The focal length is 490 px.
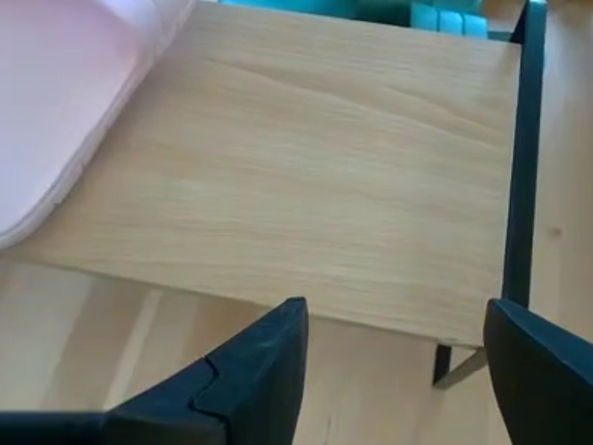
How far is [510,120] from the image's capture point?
0.273 meters

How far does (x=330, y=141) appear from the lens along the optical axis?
0.282 m

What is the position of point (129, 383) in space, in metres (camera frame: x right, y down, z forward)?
(-0.123, 0.120, 0.377)

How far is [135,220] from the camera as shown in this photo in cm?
27.3

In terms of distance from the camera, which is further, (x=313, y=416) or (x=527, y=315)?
(x=313, y=416)

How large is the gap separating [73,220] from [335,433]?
0.724 feet

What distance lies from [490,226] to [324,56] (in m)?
0.150

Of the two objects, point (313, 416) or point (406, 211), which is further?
point (313, 416)

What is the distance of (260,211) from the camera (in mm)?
267

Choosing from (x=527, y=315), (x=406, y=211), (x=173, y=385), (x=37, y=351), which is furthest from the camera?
(x=37, y=351)

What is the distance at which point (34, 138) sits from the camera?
0.885ft

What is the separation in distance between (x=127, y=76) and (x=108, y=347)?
0.717ft

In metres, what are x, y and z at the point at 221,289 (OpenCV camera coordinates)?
(-0.036, 0.034, 0.250)

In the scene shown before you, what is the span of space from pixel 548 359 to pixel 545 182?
385 millimetres

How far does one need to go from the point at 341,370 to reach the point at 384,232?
15.5 centimetres

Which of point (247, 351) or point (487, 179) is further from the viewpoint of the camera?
point (487, 179)

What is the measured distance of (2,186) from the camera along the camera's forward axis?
0.256 meters

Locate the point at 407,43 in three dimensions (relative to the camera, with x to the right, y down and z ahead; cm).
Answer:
(7.1, -11.4, 30.8)

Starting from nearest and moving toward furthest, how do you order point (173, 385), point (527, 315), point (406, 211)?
point (173, 385) < point (527, 315) < point (406, 211)

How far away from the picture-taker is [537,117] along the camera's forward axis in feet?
0.782

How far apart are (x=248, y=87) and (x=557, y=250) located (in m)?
0.276

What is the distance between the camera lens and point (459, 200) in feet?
0.830

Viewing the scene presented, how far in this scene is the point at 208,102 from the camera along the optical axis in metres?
0.304
